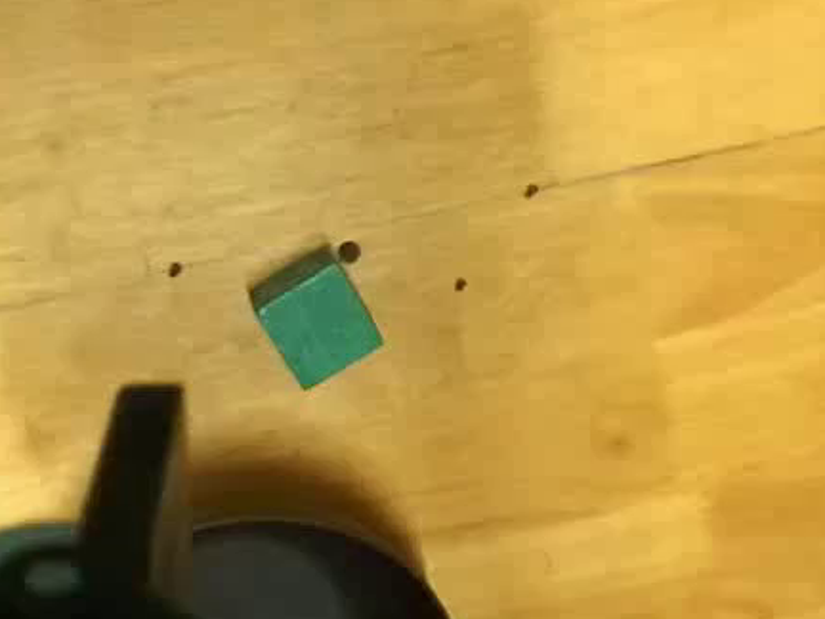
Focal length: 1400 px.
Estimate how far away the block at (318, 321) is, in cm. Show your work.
True span ≈ 4.5 cm
Edge pixels: (284, 268), (347, 366)
Span in the image = √((347 - 284)² + (366 - 268)²) = 117 px
Depth = focal length × true span / span in the image = 1400 × 4.5 / 117 = 53.8 cm
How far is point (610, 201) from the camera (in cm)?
55.9
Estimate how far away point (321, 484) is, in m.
0.58
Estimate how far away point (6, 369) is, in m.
0.55
